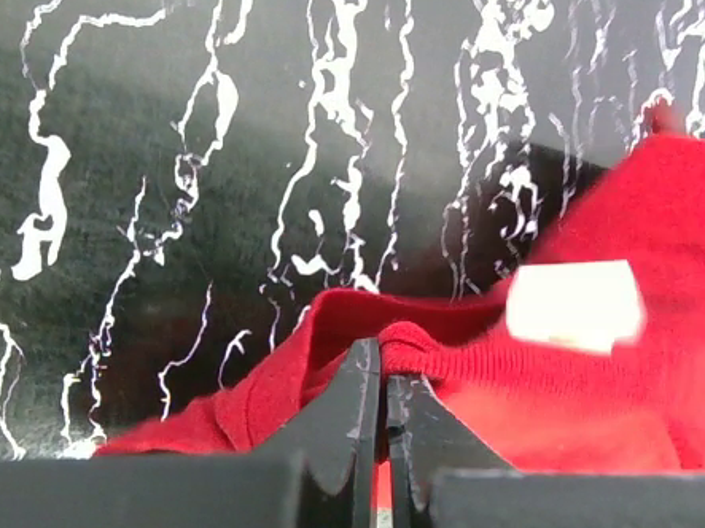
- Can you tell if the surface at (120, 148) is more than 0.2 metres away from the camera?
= Yes.
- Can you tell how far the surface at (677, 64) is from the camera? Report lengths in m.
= 0.470
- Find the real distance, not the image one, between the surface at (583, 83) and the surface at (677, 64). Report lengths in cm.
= 12.7
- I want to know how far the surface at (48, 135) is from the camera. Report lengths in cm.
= 23.0
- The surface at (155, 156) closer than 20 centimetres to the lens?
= No.
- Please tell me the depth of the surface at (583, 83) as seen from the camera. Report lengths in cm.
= 40.2
